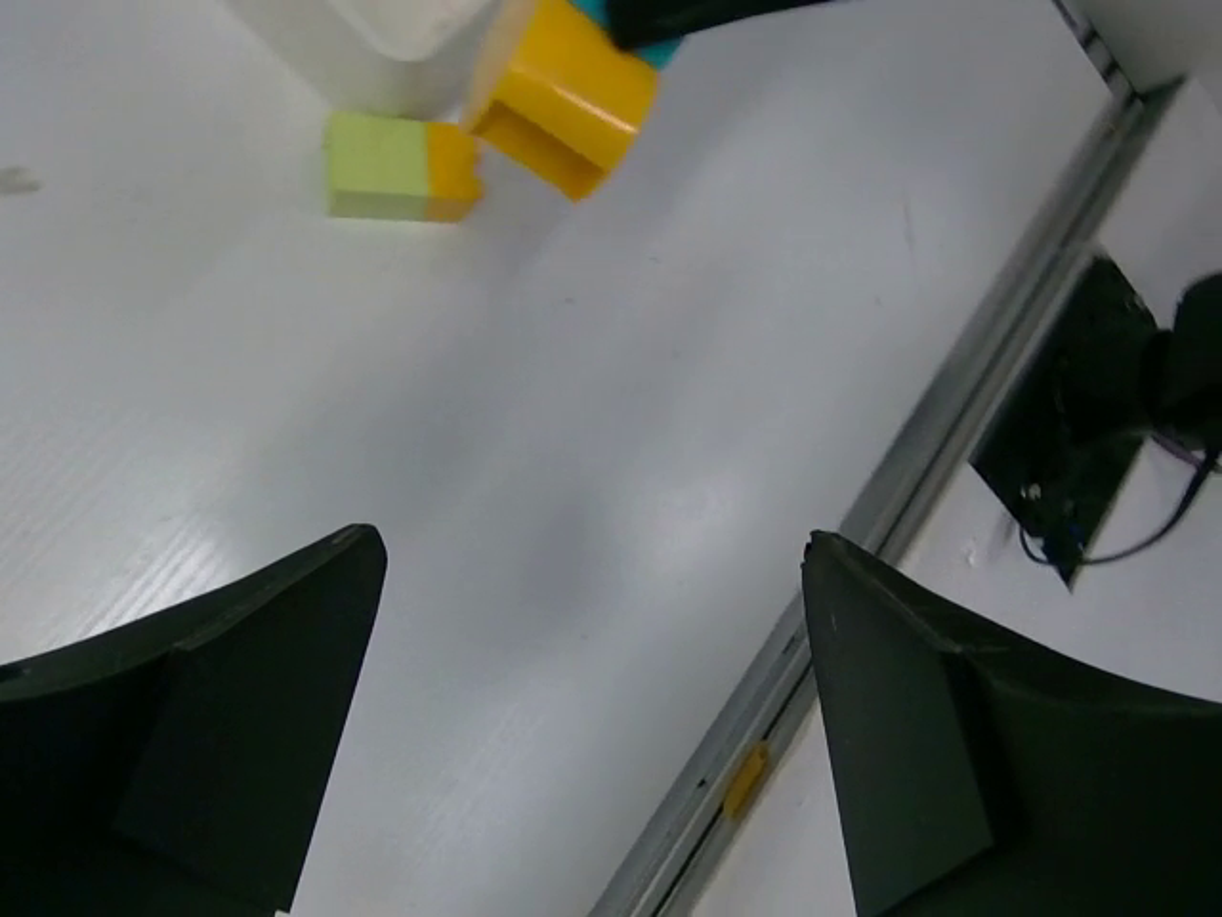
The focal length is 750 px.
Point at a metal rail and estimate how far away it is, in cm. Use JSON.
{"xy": [953, 440], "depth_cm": 46.0}
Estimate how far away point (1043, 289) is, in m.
0.50
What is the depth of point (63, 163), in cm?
28.3
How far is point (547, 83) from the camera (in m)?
0.16
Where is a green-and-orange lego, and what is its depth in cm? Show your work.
Position in the image: (398, 163)
Endpoints: (327, 167), (474, 167)
Size in pixels = 474 - 327 = 147 px
Real size ≈ 5.9 cm
Distance = focal length × real size / size in pixels = 750 × 5.9 / 147 = 30.1 cm
